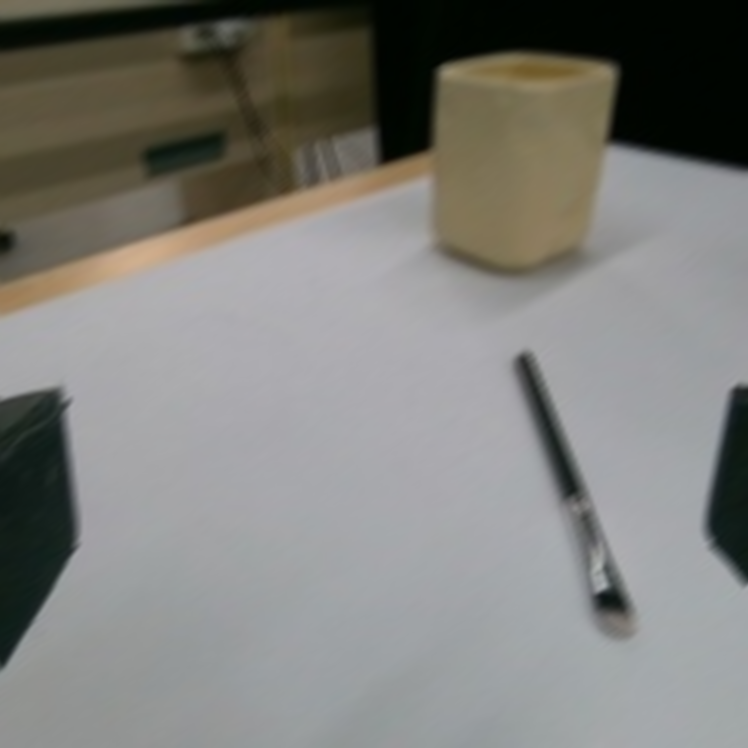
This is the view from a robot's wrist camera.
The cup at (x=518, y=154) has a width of 0.096m.
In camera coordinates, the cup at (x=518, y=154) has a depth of 0.366m.
